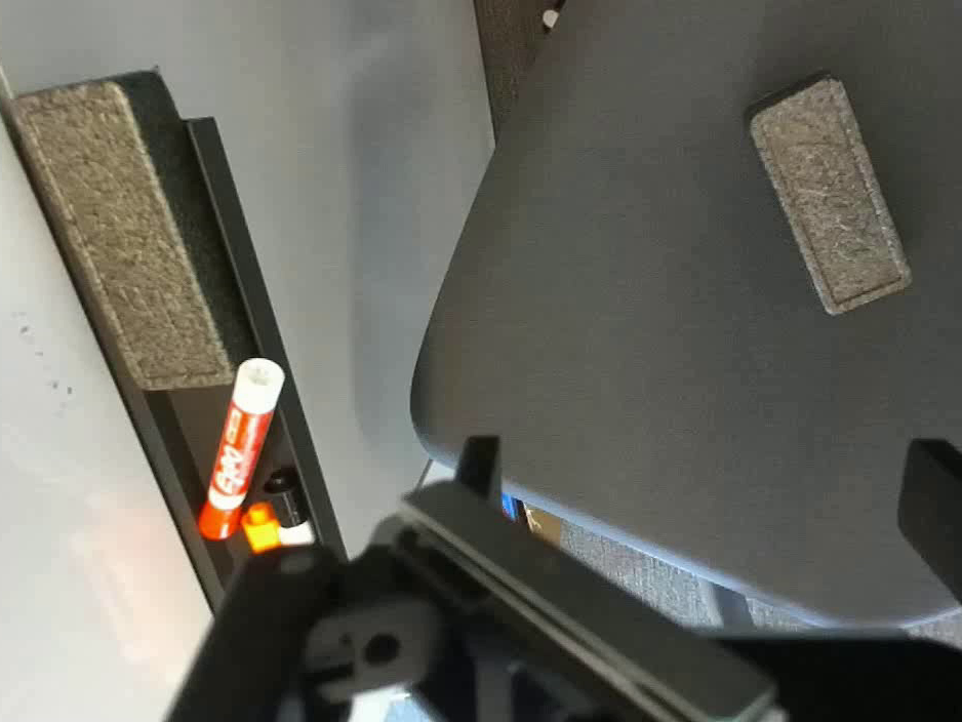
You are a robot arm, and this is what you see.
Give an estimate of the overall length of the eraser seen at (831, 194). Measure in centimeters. 13.7 centimeters
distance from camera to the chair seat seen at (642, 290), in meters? 0.483 meters
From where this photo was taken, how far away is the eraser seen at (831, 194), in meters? 0.433 meters
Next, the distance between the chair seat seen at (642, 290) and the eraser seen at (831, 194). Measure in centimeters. 12.6 centimeters
